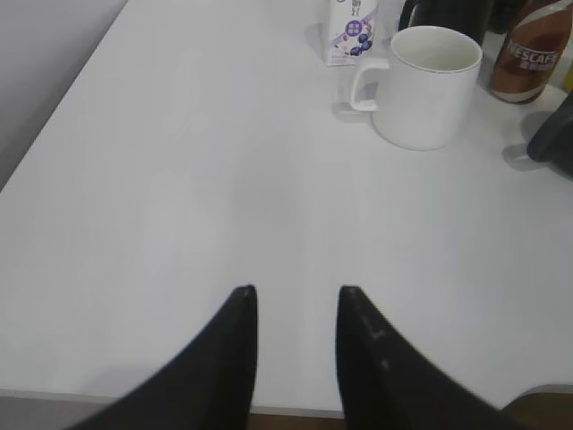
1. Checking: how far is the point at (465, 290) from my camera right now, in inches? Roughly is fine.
Around 13 inches
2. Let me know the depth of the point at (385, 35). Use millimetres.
Around 586 millimetres
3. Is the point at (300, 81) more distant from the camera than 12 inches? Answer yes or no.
Yes
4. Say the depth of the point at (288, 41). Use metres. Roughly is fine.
Around 0.57 metres
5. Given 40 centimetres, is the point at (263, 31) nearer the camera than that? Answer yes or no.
No
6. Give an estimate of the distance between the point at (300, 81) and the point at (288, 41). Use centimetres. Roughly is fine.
Around 9 centimetres
